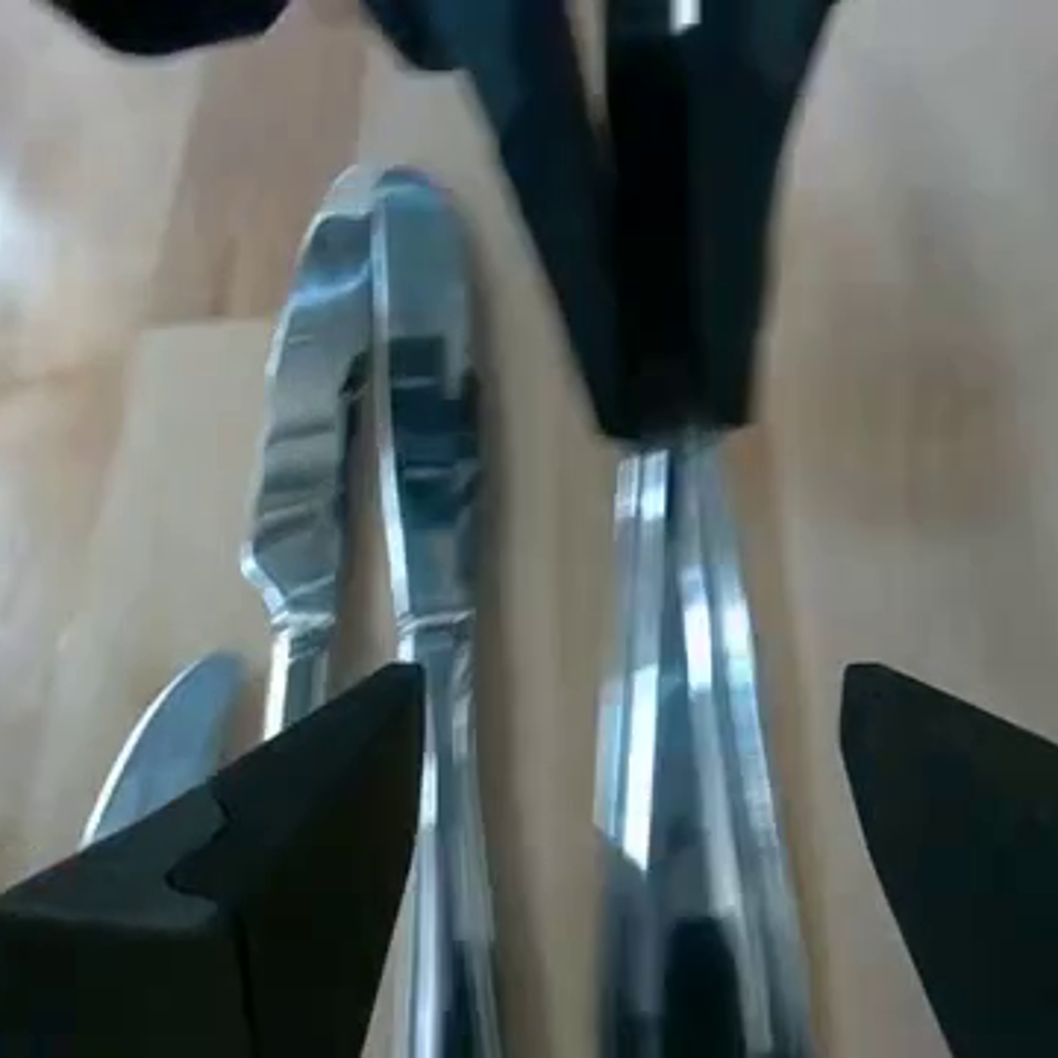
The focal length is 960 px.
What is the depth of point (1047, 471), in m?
0.17
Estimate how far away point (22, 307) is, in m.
0.22
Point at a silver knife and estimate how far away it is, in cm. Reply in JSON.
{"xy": [321, 339], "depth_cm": 19.7}
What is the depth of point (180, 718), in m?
0.17
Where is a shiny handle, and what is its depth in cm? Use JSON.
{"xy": [445, 936], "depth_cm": 14.5}
